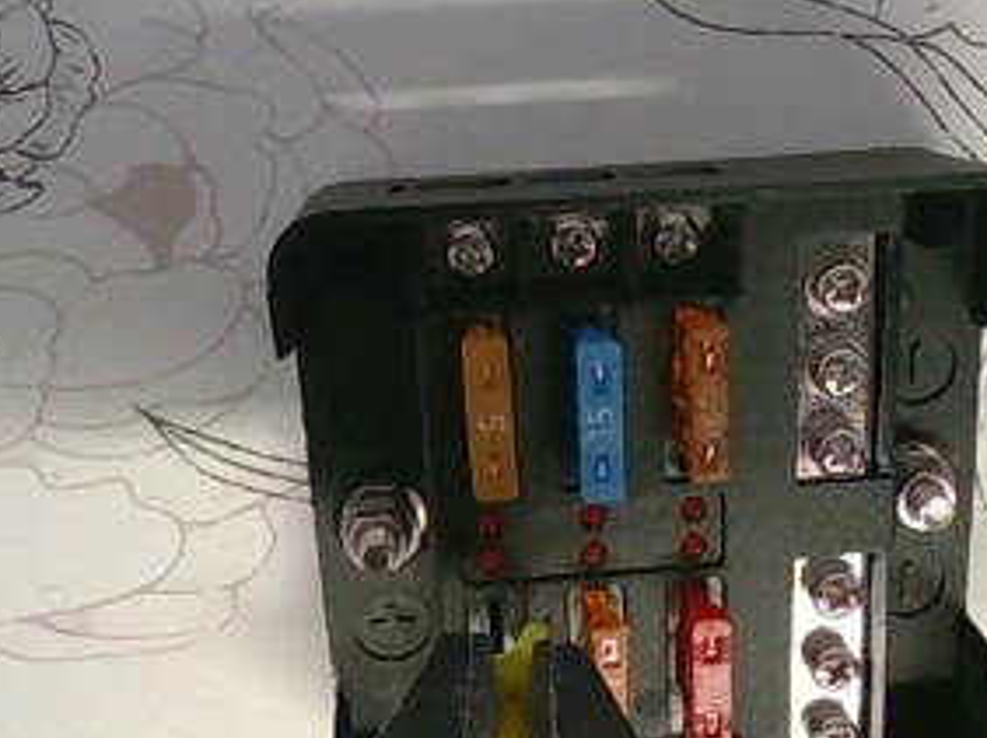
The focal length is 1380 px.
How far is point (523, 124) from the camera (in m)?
0.18
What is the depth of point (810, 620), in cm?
17.5
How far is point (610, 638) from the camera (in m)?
0.17
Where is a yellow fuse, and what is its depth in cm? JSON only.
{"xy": [488, 393], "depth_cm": 15.8}
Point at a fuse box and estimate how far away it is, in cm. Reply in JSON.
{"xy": [645, 410], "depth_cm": 16.3}
